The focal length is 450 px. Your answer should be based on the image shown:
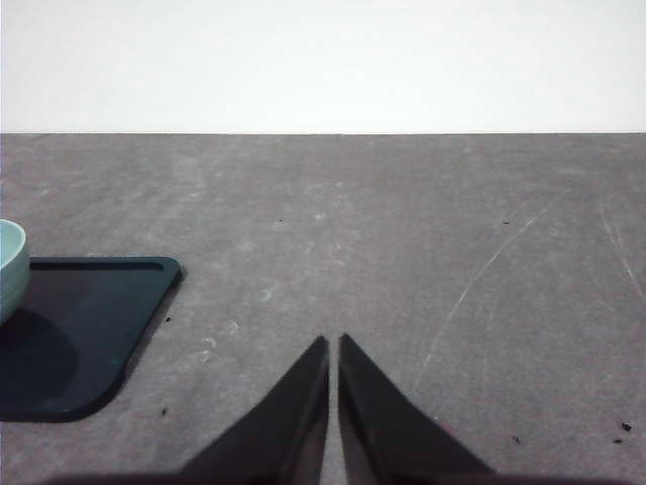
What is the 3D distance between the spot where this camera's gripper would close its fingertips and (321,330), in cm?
19.9

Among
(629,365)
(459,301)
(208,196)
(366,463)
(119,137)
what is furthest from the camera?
(119,137)

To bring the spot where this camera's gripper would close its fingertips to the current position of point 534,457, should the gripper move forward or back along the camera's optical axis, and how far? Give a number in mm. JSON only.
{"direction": "forward", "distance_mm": 111}

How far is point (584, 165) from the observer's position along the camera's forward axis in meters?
0.576

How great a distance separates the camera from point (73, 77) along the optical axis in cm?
68.5

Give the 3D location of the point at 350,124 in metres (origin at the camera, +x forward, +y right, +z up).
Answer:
(0.696, 0.030, 0.178)

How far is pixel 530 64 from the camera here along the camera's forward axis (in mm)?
640

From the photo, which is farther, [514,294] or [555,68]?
[555,68]

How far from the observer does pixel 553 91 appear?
2.153 feet

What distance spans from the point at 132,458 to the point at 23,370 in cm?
10.8

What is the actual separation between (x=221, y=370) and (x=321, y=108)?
49.0 centimetres

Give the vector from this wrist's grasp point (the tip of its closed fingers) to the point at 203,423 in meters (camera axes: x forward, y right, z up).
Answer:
(0.133, -0.072, -0.073)

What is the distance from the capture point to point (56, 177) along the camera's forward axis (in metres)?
0.574

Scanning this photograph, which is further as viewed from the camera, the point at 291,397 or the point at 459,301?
the point at 459,301

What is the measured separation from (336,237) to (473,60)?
1.253ft

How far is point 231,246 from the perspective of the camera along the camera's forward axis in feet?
1.381

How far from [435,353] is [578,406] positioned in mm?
85

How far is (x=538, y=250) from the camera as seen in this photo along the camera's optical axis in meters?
0.405

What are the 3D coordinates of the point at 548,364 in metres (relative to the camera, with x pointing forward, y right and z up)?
(0.290, 0.138, -0.078)

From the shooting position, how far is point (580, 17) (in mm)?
608

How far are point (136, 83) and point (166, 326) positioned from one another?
1.626ft

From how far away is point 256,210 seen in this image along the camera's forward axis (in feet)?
1.589

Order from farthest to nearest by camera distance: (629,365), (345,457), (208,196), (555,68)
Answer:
(555,68) > (208,196) > (629,365) > (345,457)

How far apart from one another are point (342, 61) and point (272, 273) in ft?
1.306

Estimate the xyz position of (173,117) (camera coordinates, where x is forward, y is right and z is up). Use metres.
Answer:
(0.706, -0.244, 0.191)

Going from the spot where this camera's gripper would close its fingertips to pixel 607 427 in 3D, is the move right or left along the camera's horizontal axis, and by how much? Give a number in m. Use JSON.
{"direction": "right", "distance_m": 0.149}
